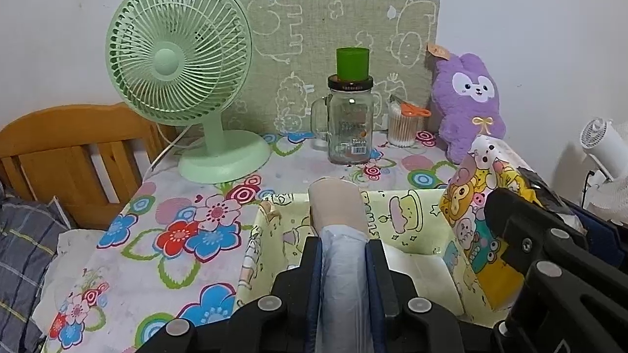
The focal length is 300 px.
Which of the pack or the wrapped roll has the larger y coordinate if y increases upward in the image?
the pack
Adding atmospheric haze in post, where far objects fade toward gray, which of the cotton-swab jar or the green desk fan would fade more toward gray?
the cotton-swab jar
If your gaze crosses the photo side to side and lands on the pack earlier than the wrapped roll, which edge is it heading toward, left or right?
left
By the rule that equal-sized things look smaller with distance, which of two equal-sized objects at these positions would seem smallest, the green desk fan or the pack?
the green desk fan
If a robot told to pick up whichever of the green desk fan or the wrapped roll is on the left grabbed the wrong one, which did it grab?
the wrapped roll
When passing the green desk fan over to the cotton-swab jar, does the object travel rightward in the photo?
yes
